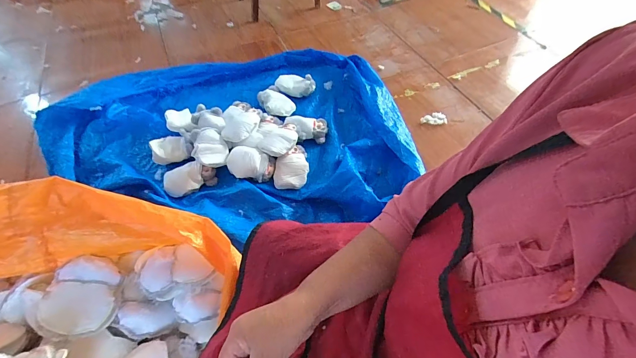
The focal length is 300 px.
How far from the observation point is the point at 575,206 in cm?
15.1

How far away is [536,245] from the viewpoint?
0.603ft

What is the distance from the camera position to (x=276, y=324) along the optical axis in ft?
1.05

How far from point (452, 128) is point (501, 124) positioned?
1.08m

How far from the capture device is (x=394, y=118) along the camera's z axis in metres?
1.22

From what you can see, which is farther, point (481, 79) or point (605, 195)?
point (481, 79)

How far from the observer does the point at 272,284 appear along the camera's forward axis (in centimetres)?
52.1

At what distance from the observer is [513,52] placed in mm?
1500

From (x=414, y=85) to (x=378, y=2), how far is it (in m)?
0.79

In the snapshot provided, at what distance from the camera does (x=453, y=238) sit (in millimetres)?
269

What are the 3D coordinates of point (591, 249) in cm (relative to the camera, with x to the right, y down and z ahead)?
(13.3, 3.4, 14.7)

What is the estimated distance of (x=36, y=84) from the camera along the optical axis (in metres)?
1.58

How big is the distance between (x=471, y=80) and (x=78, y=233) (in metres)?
1.55

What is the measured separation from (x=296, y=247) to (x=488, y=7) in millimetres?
1916

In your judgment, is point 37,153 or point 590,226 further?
point 37,153

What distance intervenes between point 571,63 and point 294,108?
3.578 ft

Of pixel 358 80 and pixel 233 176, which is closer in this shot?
pixel 233 176

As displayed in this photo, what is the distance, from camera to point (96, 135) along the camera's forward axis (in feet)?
3.86

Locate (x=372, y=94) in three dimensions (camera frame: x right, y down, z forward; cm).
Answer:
(22.6, -35.0, 125.9)

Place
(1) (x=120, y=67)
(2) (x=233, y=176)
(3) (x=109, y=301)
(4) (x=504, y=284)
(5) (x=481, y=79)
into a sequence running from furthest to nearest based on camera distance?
1. (1) (x=120, y=67)
2. (5) (x=481, y=79)
3. (2) (x=233, y=176)
4. (3) (x=109, y=301)
5. (4) (x=504, y=284)

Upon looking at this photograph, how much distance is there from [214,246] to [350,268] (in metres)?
0.41

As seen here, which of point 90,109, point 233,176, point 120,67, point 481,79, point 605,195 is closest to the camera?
point 605,195

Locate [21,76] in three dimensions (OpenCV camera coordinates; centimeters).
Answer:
(-150.0, -51.8, 152.8)
